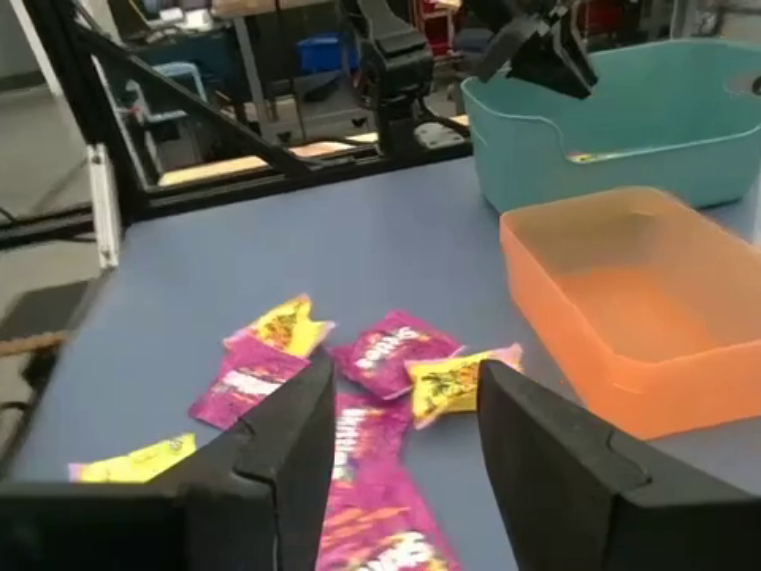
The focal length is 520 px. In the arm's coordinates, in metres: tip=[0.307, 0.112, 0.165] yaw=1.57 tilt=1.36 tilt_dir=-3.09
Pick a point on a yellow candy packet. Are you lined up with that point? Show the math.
Yellow candy packet: pixel (446, 378)
Going straight down, the gripper lands: below the picture
Error right in the picture ≈ 0.006 m
Error up in the picture ≈ 0.159 m
Picture right, in the arm's axes = (cos(yaw), sin(yaw)) = (cos(1.57), sin(1.57)) = (0.001, 1.000)
Picture up, in the arm's axes = (-sin(yaw), cos(yaw)) = (-1.000, 0.001)
Move = error right · picture right + error up · picture up = 0.006 · (0.001, 1.000) + 0.159 · (-1.000, 0.001) = (-0.159, 0.006) m
Target = tip + move = (0.307, 0.112) + (-0.159, 0.006) = (0.148, 0.118) m
Distance to move = √((-0.159)² + 0.006²) = 0.159 m
Lined up (within 0.02 m)? 0.159 ≥ 0.02, so no
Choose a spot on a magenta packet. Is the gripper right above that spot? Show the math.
Magenta packet: pixel (400, 340)
Going straight down, the gripper lands: below the picture
Error right in the picture ≈ -0.021 m
Error up in the picture ≈ 0.219 m
Picture right, in the arm's axes = (cos(yaw), sin(yaw)) = (cos(1.57), sin(1.57)) = (0.001, 1.000)
Picture up, in the arm's axes = (-sin(yaw), cos(yaw)) = (-1.000, 0.001)
Move = error right · picture right + error up · picture up = -0.021 · (0.001, 1.000) + 0.219 · (-1.000, 0.001) = (-0.219, -0.021) m
Target = tip + move = (0.307, 0.112) + (-0.219, -0.021) = (0.088, 0.091) m
Distance to move = √((-0.219)² + (-0.021)²) = 0.220 m
Lined up (within 0.02 m)? 0.220 ≥ 0.02, so no
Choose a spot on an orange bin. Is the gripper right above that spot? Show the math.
Orange bin: pixel (688, 332)
Going straight down, the gripper lands: below the picture
Error right in the picture ≈ 0.175 m
Error up in the picture ≈ 0.198 m
Picture right, in the arm's axes = (cos(yaw), sin(yaw)) = (cos(1.57), sin(1.57)) = (0.001, 1.000)
Picture up, in the arm's axes = (-sin(yaw), cos(yaw)) = (-1.000, 0.001)
Move = error right · picture right + error up · picture up = 0.175 · (0.001, 1.000) + 0.198 · (-1.000, 0.001) = (-0.198, 0.175) m
Target = tip + move = (0.307, 0.112) + (-0.198, 0.175) = (0.109, 0.287) m
Distance to move = √((-0.198)² + 0.175²) = 0.264 m
Lined up (within 0.02 m)? 0.264 ≥ 0.02, so no
